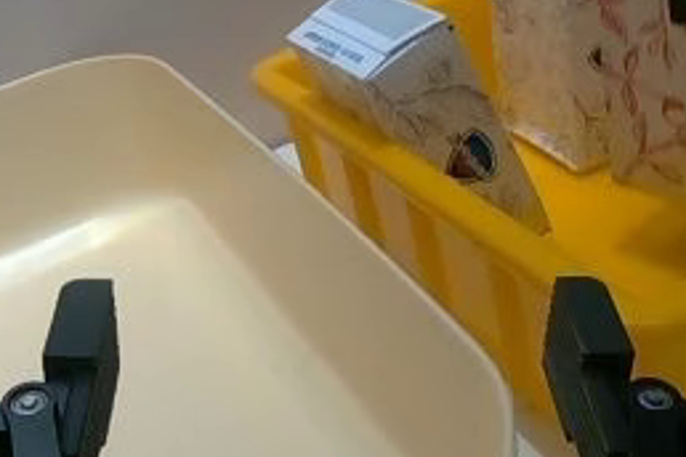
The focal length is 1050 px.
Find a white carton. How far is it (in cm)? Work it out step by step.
Location: (386, 57)
Edges: (408, 146), (467, 55)
Apparent size = √((467 - 408)² + (146 - 55)²) = 108 px
Actual size ≈ 3.5 cm
Distance = focal length × actual size / apparent size = 1050 × 3.5 / 108 = 34.0 cm
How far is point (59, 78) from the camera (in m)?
0.470
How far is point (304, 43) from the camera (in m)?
0.369
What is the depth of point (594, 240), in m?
0.384
